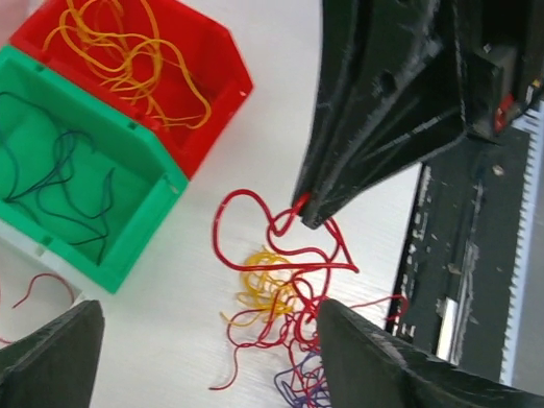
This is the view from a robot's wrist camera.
The red bin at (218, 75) lies roughly 13.1 inches from the fingertips.
